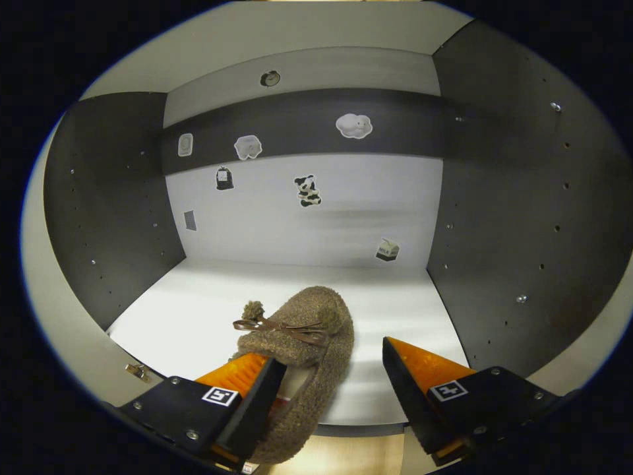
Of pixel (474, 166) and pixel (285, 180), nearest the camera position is pixel (474, 166).
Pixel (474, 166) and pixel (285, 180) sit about twenty-seven centimetres from each other.
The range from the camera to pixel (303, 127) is twenty-eight centimetres.
